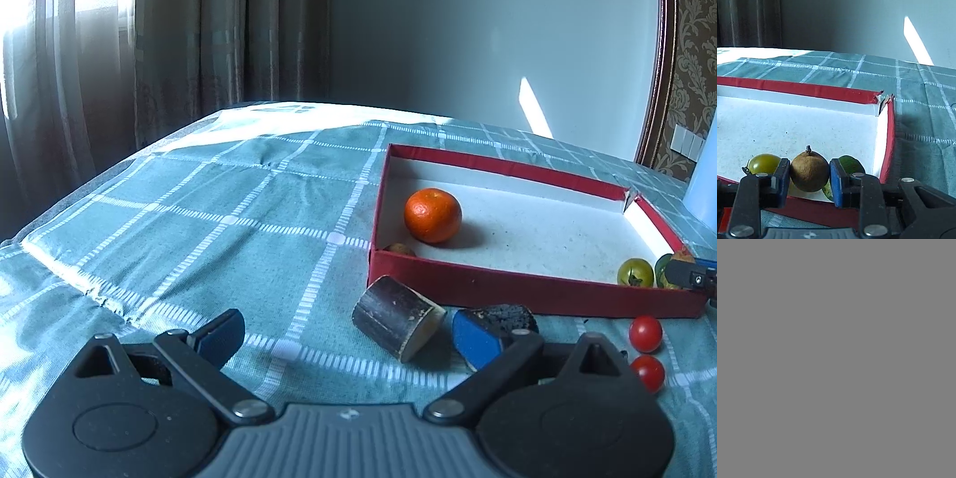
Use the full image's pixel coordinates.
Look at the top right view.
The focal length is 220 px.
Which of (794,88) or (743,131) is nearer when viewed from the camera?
(743,131)

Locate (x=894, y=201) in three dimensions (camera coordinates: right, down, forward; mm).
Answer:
(24, 33, 86)

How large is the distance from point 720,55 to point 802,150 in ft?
1.688

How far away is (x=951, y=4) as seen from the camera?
818mm

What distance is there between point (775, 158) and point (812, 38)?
116.4 cm

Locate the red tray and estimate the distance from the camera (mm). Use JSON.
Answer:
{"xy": [787, 86], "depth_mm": 322}

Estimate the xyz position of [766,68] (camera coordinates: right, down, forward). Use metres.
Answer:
(-0.154, -0.112, 0.477)

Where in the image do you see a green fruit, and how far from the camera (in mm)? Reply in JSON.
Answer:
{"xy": [851, 164], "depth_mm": 175}

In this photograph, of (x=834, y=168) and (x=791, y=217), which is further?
(x=791, y=217)

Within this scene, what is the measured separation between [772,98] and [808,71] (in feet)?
0.538

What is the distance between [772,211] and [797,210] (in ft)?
0.091

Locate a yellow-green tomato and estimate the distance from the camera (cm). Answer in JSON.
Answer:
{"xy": [763, 163], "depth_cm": 18.0}

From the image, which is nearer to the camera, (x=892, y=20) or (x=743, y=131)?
(x=743, y=131)

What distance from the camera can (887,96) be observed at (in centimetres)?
29.8

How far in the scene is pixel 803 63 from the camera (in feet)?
1.716

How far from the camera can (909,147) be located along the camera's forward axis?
25.9 cm

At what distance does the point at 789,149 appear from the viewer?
0.245 meters

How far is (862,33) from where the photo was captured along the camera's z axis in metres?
1.095

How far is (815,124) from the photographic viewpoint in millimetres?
290

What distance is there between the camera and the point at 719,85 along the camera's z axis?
13.33 inches
